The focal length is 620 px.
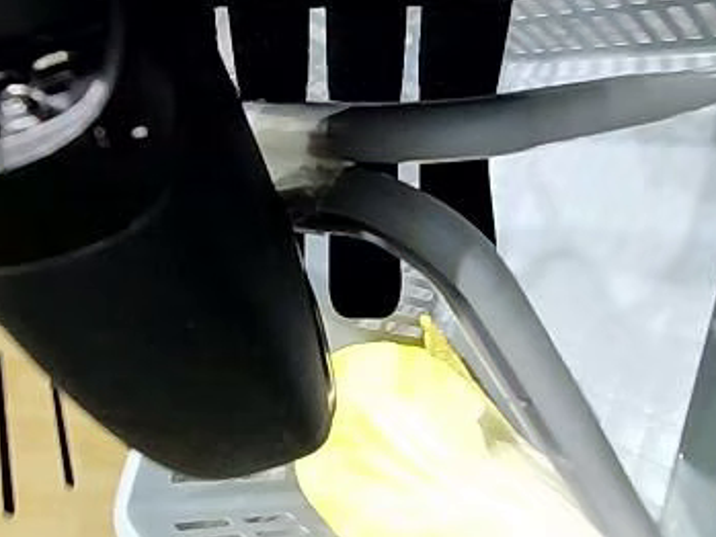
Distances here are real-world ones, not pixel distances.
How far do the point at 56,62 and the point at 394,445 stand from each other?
0.30 meters

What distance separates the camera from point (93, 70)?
0.05 meters

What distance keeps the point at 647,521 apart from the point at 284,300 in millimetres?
121

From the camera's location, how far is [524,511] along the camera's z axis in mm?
301

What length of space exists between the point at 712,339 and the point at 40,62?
192 millimetres

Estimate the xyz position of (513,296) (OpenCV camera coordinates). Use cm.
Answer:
(2.4, 0.4, 9.8)

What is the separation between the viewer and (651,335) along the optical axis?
35.0cm

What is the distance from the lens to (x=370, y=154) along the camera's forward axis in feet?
0.30

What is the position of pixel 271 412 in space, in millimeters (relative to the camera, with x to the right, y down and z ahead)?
(-11, 18, 81)

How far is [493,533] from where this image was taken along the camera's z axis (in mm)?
306

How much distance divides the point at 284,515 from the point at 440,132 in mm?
291

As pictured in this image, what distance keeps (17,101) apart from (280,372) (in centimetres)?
4.3

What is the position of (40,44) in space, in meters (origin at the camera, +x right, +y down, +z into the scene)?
(-0.028, -0.020, 0.051)

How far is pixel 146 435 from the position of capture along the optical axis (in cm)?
7.9

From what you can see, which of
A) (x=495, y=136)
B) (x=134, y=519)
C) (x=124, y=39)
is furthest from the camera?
(x=134, y=519)

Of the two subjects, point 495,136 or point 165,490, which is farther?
point 165,490

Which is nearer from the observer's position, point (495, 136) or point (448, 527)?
point (495, 136)

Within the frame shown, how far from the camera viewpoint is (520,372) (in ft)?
0.35

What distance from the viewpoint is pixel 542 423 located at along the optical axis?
11.9 cm

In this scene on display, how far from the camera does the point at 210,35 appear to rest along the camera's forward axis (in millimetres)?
60

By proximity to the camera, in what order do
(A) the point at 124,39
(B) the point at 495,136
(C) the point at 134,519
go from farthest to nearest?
(C) the point at 134,519
(B) the point at 495,136
(A) the point at 124,39

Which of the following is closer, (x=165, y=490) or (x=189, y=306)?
(x=189, y=306)

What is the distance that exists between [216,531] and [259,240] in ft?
0.92
